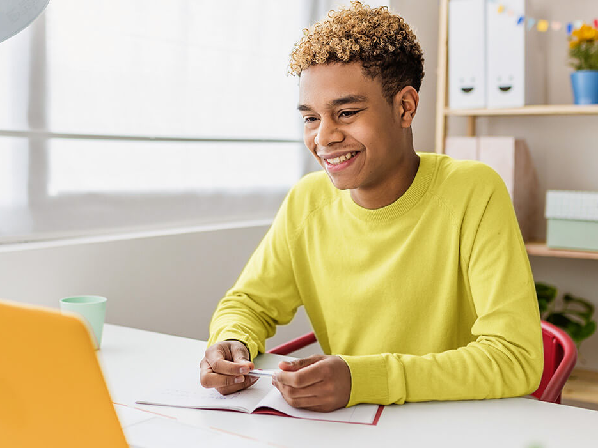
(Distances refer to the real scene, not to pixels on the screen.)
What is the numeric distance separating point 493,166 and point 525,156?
19 centimetres

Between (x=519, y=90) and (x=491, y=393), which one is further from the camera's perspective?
(x=519, y=90)

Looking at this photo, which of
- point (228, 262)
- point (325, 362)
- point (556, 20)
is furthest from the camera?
point (556, 20)

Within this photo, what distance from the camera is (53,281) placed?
5.14 ft

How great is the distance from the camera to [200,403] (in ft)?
3.36

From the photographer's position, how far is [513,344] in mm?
1140

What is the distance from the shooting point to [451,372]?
106 centimetres

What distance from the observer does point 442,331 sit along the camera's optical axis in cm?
133

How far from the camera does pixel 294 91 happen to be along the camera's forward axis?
258 cm

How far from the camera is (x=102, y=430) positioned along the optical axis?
0.61 meters

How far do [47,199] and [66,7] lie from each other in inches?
19.2

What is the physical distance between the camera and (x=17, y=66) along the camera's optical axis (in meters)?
1.61

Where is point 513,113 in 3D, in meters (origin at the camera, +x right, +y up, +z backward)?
(0.77, 0.40, -2.55)

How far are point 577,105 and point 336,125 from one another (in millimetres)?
1530

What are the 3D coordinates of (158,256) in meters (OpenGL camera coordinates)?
(-0.38, -0.09, -1.86)

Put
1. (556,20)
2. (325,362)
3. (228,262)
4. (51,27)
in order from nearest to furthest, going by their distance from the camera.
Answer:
(325,362) → (51,27) → (228,262) → (556,20)

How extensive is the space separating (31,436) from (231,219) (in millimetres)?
1651

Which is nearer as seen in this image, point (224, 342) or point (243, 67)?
point (224, 342)

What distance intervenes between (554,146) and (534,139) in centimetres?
8

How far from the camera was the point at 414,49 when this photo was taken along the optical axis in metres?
1.34

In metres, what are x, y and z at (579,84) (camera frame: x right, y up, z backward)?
(0.97, 0.49, -2.45)

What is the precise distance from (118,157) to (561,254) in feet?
5.11
